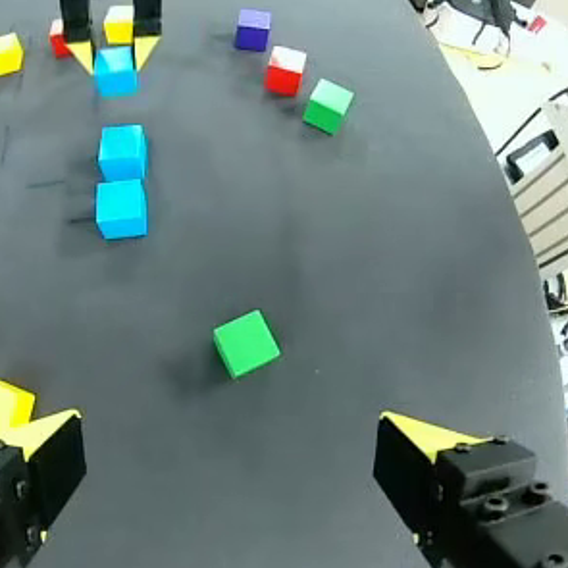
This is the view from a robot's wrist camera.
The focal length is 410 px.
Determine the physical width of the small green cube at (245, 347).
It measures about 1.2 in.
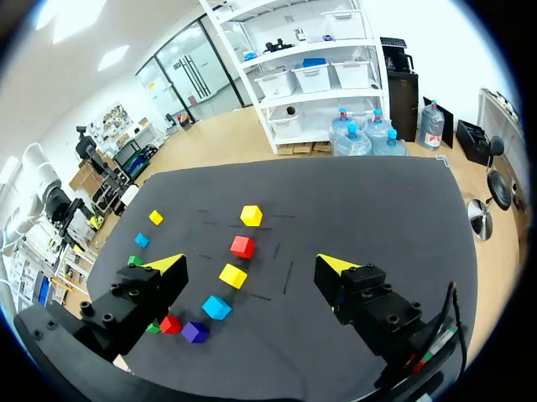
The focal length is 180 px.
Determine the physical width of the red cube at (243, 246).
It measures about 1.5 in.
